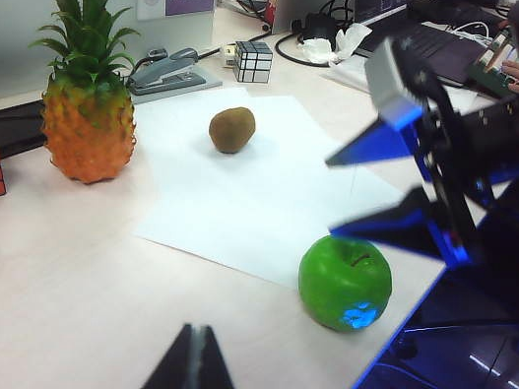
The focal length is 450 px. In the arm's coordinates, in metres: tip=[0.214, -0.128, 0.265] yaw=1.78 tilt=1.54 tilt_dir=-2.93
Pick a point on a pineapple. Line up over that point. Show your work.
Pineapple: pixel (89, 125)
Going straight down, the gripper lands: below the image
Error right in the image ≈ -0.149 m
Error up in the image ≈ 0.358 m
Image right, in the arm's axes = (cos(yaw), sin(yaw)) = (cos(1.78), sin(1.78)) = (-0.208, 0.978)
Image up, in the arm's axes = (-sin(yaw), cos(yaw)) = (-0.978, -0.208)
Move = error right * image right + error up * image up = -0.149 * (-0.208, 0.978) + 0.358 * (-0.978, -0.208) = (-0.319, -0.220) m
New position = tip + move = (0.214, -0.128) + (-0.319, -0.220) = (-0.105, -0.348) m
Distance to move = sqrt((-0.319)^2 + (-0.220)^2) = 0.388 m
Lined up before the move (within 0.02 m)? 0.388 >= 0.02, so no
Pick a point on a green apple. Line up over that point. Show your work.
Green apple: pixel (345, 278)
Going straight down, the gripper lands: below the image
Error right in the image ≈ 0.102 m
Error up in the image ≈ 0.201 m
Image right, in the arm's axes = (cos(yaw), sin(yaw)) = (cos(1.78), sin(1.78)) = (-0.208, 0.978)
Image up, in the arm's axes = (-sin(yaw), cos(yaw)) = (-0.978, -0.208)
Move = error right * image right + error up * image up = 0.102 * (-0.208, 0.978) + 0.201 * (-0.978, -0.208) = (-0.218, 0.058) m
New position = tip + move = (0.214, -0.128) + (-0.218, 0.058) = (-0.004, -0.070) m
Distance to move = sqrt((-0.218)^2 + 0.058^2) = 0.226 m
Lined up before the move (within 0.02 m)? 0.226 >= 0.02, so no
